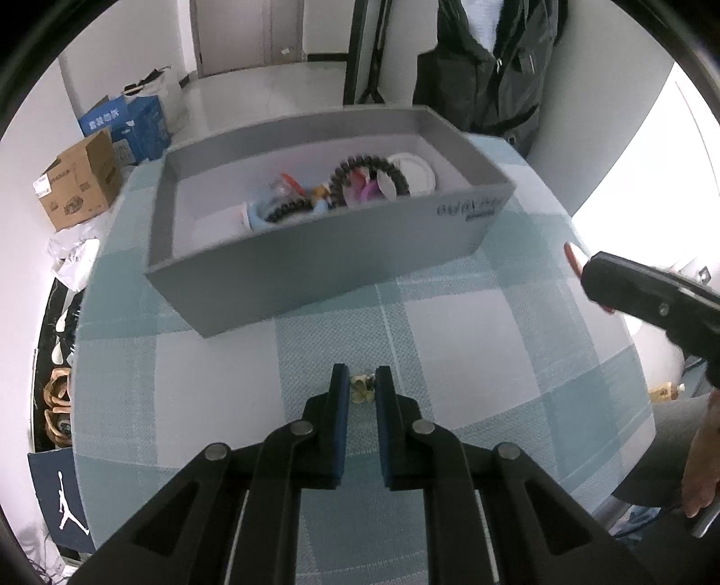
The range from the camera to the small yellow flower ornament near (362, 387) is 12.4 cm.
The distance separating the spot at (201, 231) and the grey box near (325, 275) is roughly 10.1 cm.
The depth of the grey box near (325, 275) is 13.0 cm.
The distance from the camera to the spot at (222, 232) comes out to 16.1 cm.
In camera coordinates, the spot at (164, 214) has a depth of 10.7 cm.
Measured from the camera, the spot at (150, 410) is 10.8 cm away.
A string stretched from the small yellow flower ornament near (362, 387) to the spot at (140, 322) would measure 13.6 cm.
